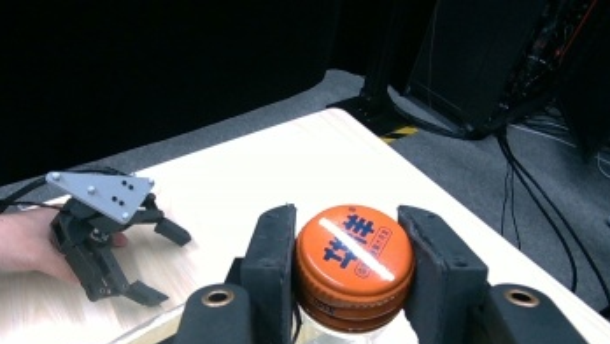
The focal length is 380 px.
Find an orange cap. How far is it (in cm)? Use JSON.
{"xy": [353, 246], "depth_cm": 8.6}
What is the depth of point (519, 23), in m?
1.40
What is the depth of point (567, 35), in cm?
174.0
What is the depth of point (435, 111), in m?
1.84
